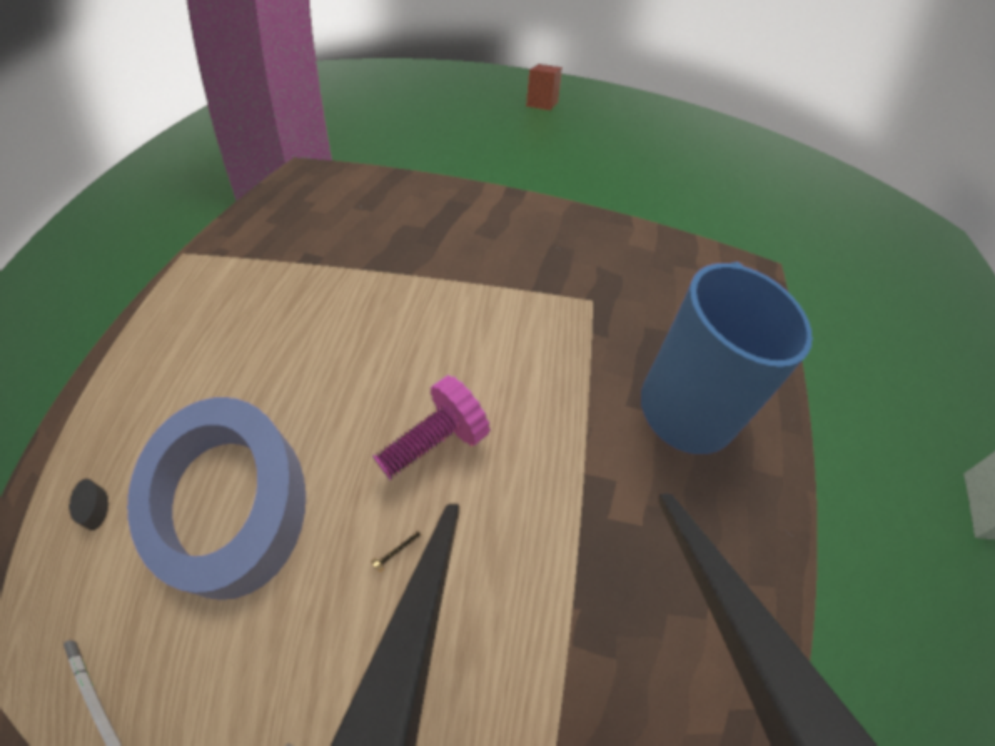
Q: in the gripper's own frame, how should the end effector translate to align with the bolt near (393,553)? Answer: Left by 2.9 inches and down by 2.4 inches
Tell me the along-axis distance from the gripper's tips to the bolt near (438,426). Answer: 3.2 inches
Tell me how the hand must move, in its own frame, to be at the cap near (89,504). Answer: Left by 11.2 inches, down by 2.1 inches and forward by 0.6 inches
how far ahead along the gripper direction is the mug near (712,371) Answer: 2.5 inches
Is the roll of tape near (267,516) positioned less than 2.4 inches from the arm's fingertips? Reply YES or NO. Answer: NO
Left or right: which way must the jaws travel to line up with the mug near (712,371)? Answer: Right
